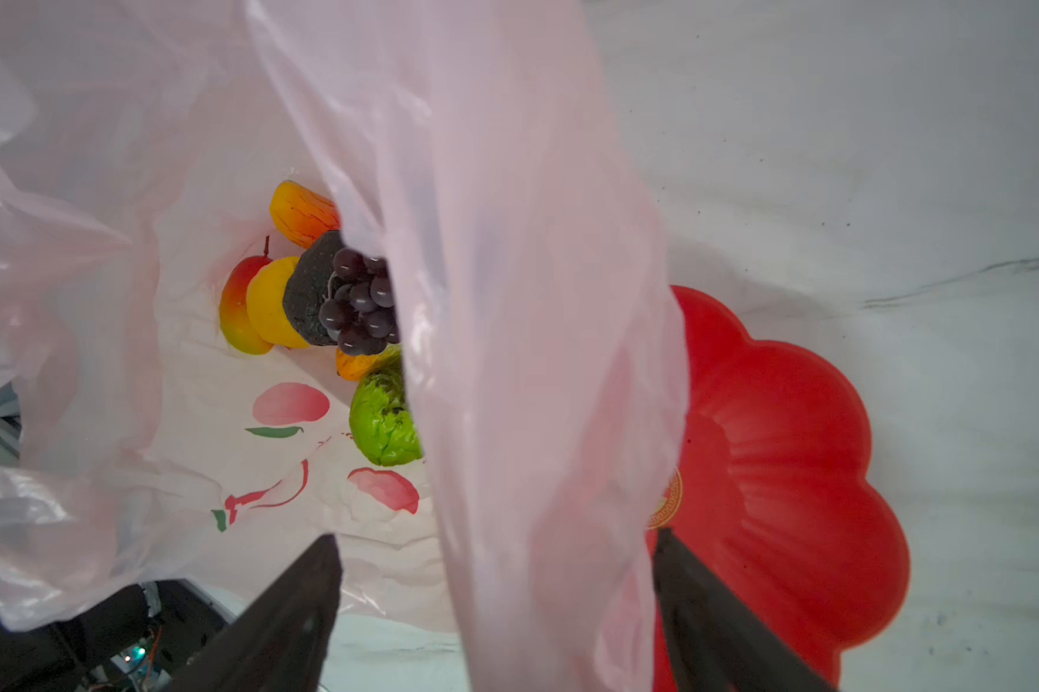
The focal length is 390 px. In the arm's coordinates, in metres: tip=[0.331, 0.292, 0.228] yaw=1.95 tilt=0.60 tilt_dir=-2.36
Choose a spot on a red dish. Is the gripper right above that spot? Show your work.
Red dish: pixel (799, 455)
Where the gripper would land: (569, 434)
Error right in the picture ~ 0.142 m
Error up in the picture ~ -0.001 m
Picture right, in the arm's axes = (cos(yaw), sin(yaw)) = (cos(1.95), sin(1.95)) = (-0.370, 0.929)
Picture up, in the arm's axes = (-sin(yaw), cos(yaw)) = (-0.929, -0.370)
Move = error right * picture right + error up * picture up = 0.142 * (-0.370, 0.929) + (-0.001) * (-0.929, -0.370) = (-0.052, 0.132) m
New position = tip + move = (0.331, 0.292) + (-0.052, 0.132) = (0.279, 0.424) m
Length of the move = sqrt((-0.052)**2 + 0.132**2) = 0.142 m
Lined up (within 0.02 m)? 0.142 >= 0.02, so no
